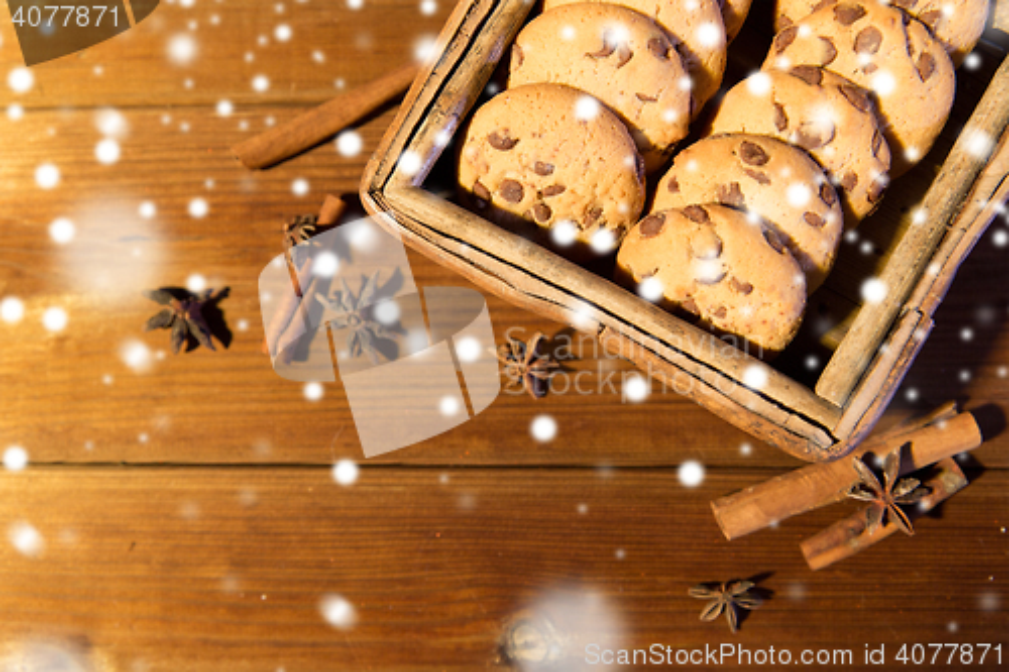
Which is greater in size, the cinnamon stick near (838, 477) or the round cookie near (717, 271)? Return JSON. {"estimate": "cinnamon stick"}
With the gripper opened to 0.03 m, will the cinnamon stick near (838, 477) fit between the fingers? Return JSON. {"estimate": true}
Between the round cookie near (717, 271) and the star anise pod near (358, 317), which is at greater depth? Return JSON. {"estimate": "star anise pod"}
The length of the star anise pod near (358, 317) is what? [meters] Roughly is fine. Return JSON. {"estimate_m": 0.03}
Does the cinnamon stick near (838, 477) or the golden brown cookie near (761, 192) sit farther from the camera? Return JSON. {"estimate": "cinnamon stick"}
How long is the golden brown cookie near (761, 192) at its longest point? [meters] Roughly is fine. Return JSON. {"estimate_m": 0.06}
